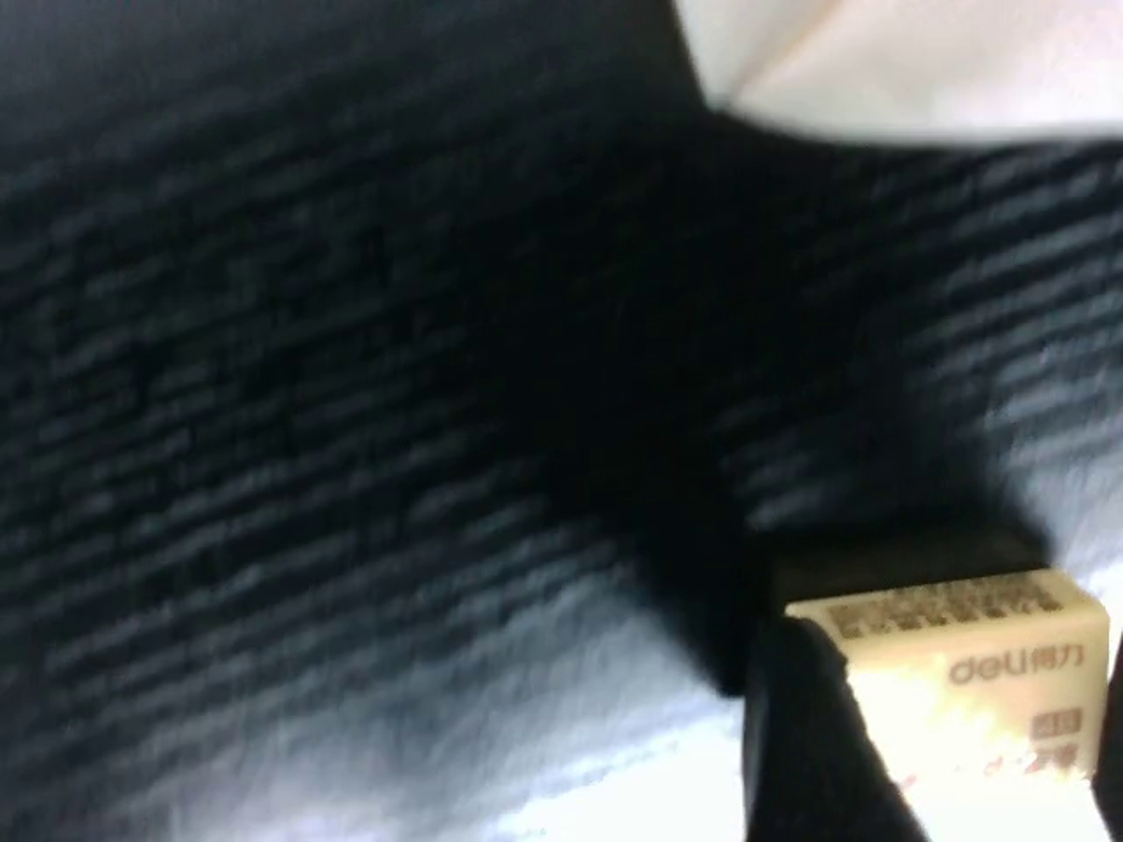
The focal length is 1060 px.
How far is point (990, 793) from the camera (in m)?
0.113
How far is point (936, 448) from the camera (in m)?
0.124
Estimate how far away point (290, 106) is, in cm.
11.1
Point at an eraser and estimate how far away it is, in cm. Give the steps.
Position in the image: (976, 676)
Opposite edges: (943, 581), (965, 790)
Apparent span = √((965 - 943)² + (790 - 581)²) = 210 px
Actual span ≈ 2.2 cm
Depth = focal length · actual span / apparent span = 1060 · 2.2 / 210 = 11.1 cm
